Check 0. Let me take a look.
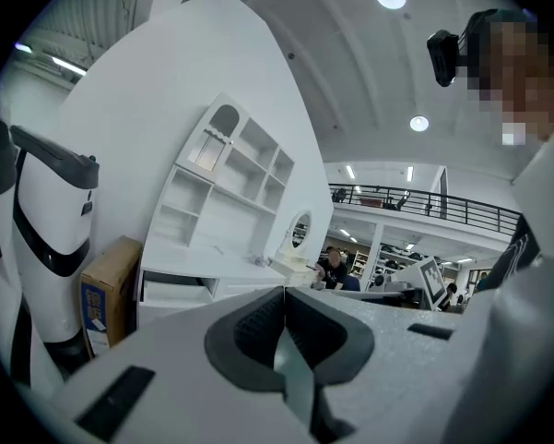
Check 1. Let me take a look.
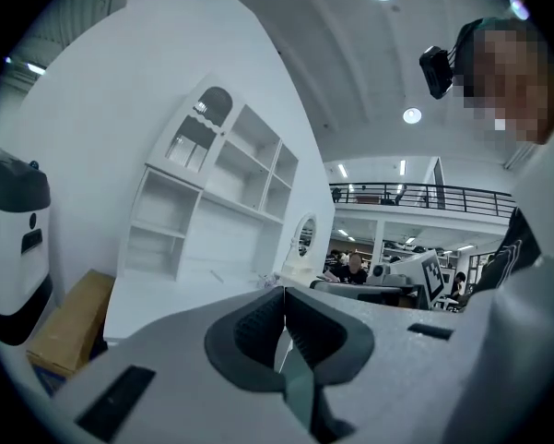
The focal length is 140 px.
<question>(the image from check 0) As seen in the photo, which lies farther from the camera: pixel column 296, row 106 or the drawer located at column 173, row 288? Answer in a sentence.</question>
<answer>Pixel column 296, row 106 is more distant.</answer>
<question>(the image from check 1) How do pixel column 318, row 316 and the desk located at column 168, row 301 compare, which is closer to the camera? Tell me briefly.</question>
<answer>Pixel column 318, row 316, it seems.</answer>
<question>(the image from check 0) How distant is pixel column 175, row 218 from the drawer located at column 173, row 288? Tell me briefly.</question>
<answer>Looks like 2.0 ft.</answer>
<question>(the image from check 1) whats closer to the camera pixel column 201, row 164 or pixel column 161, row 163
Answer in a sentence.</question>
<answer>Pretty sure it's pixel column 161, row 163.</answer>
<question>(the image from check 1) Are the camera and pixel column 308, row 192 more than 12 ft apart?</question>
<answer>nope</answer>
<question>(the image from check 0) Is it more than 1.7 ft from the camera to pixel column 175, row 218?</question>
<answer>yep</answer>
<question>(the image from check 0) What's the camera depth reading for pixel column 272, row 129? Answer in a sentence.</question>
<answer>Its depth is about 4.8 ft.</answer>
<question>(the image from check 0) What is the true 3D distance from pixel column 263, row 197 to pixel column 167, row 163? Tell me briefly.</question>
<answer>About 3.2 ft, straight-line.</answer>
